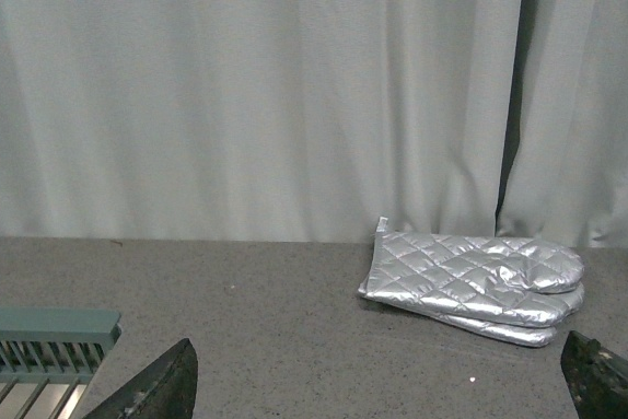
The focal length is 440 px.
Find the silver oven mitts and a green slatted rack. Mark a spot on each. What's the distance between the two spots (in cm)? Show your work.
Silver oven mitts: pixel (476, 280), depth ≈ 51.4 cm
Green slatted rack: pixel (38, 350), depth ≈ 47.3 cm
Gap across the image ≈ 49.6 cm
Depth gap = 51.4 - 47.3 = 4.1 cm
Total distance = sqrt(gap across the image^2 + depth gap^2) = sqrt(49.6^2 + 4.1^2) = 49.8 cm
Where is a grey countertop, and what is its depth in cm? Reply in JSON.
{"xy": [290, 361], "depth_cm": 44.6}
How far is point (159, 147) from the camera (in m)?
0.578
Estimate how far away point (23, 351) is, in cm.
47.3
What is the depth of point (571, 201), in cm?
62.2
